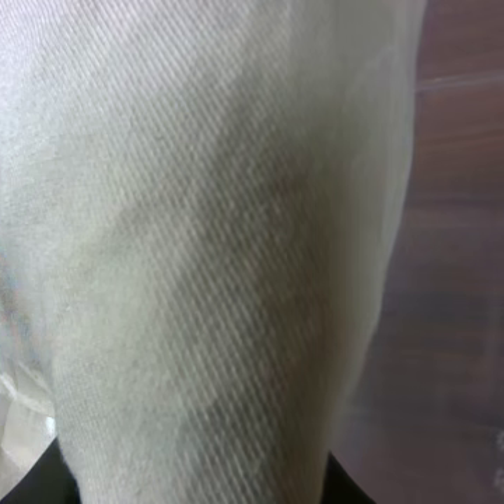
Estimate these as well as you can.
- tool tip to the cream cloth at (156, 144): 0.06 metres
